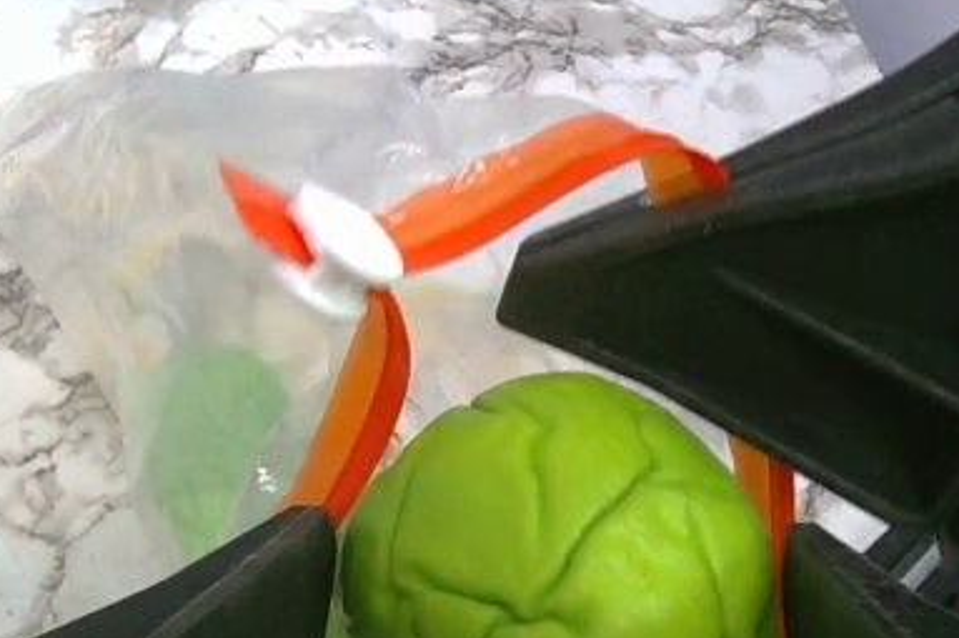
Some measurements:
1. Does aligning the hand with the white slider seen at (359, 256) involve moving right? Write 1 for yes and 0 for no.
0
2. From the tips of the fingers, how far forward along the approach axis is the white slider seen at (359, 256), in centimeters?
1.7 centimeters
